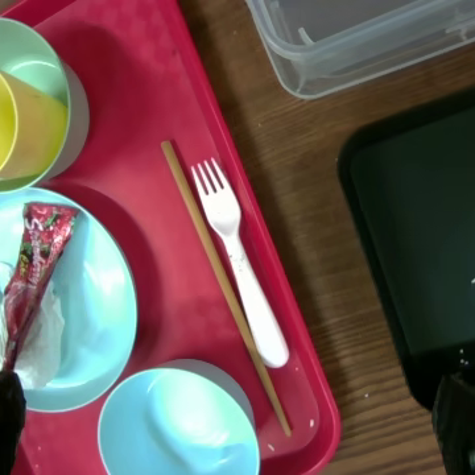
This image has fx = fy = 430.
- Check whether the red wrapper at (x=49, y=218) sits less than 60 centimeters away from the jaw tips.
- yes
- Determine the vertical component, in the gripper camera image, of the red tray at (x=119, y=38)'s offset from the gripper's pointing line. Reply in plain English.
- In the tool frame, the up-or-down offset from the tool line to the red tray is 7.3 centimeters up.
- Determine if the red tray is positioned left of the end effector.
- yes
- How much does the wrist need to advance for the fingertips to be even with the red tray? Reply in plain English.
- The approach-axis offset between the TCP and the red tray is 27.8 centimeters.
